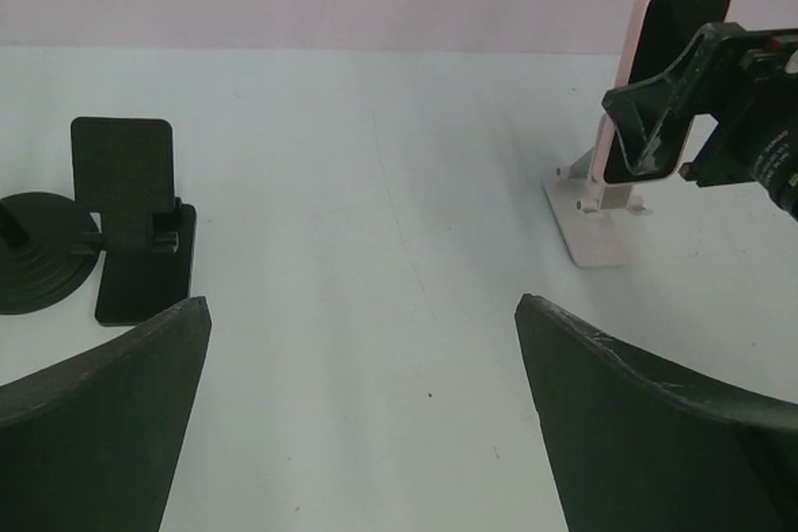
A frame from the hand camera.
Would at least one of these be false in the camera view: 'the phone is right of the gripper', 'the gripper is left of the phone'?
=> No
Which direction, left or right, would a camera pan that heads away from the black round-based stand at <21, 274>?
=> Right
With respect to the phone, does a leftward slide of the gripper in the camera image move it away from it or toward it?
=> Away from it
